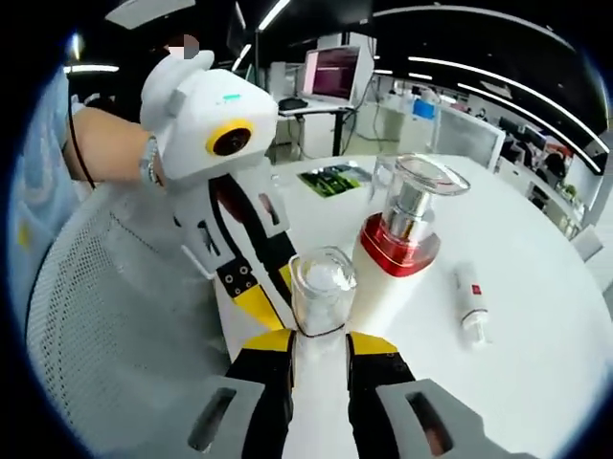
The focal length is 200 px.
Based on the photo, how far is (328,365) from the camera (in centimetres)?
15.8

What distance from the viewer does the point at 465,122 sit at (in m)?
0.758

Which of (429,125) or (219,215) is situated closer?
(219,215)

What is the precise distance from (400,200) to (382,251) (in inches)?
0.99

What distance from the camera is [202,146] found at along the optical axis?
0.083 m

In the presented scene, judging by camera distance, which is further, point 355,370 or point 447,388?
point 447,388

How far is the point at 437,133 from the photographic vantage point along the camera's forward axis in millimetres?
960

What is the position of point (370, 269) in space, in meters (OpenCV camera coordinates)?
(0.026, 0.015, 0.101)

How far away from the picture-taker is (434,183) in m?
0.068

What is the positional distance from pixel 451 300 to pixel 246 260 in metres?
0.239

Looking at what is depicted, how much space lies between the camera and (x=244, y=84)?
0.260 feet

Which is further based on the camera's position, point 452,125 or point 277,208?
point 452,125

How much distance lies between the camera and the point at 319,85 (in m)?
0.639

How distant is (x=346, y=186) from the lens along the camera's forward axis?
392mm

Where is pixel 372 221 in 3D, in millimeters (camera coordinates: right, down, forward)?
(28, -9, 105)

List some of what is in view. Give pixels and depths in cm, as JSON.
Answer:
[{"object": "little tube", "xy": [471, 303], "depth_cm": 17.3}]

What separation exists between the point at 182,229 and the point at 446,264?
31.4 cm

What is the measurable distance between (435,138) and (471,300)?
1.207 metres
